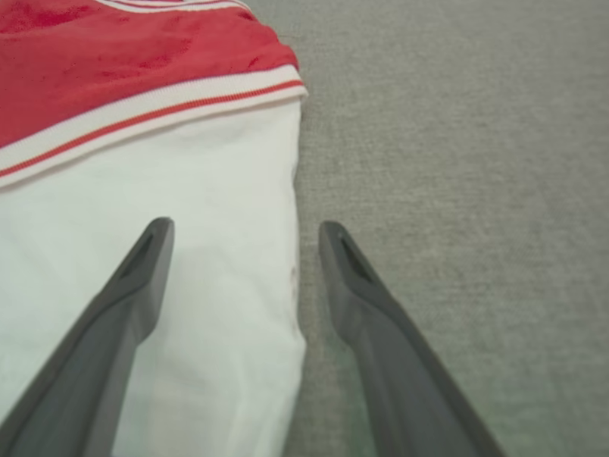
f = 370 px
Which is farther away in this picture, the spot at (402, 168) or the white sleeve at (32, 245)?
Options: the spot at (402, 168) | the white sleeve at (32, 245)
Answer: the spot at (402, 168)
Estimate how far the spot at (137, 176) lies from the white sleeve at (32, 245) in the physical scene. (Unit: meters) Roughly is fine.
Answer: 0.04 m
For this image, determine the depth of the spot at (137, 176).
Options: 0.12 m | 0.27 m
Answer: 0.12 m
what is distance of the spot at (569, 268) to the camera
Options: 0.07 m | 0.11 m
Answer: 0.11 m
What's the camera depth reading for the spot at (384, 80)?
Options: 0.17 m | 0.12 m
Answer: 0.17 m
How far off is the spot at (211, 380) from whoever took this picture?
Options: 0.04 m | 0.09 m
Answer: 0.09 m
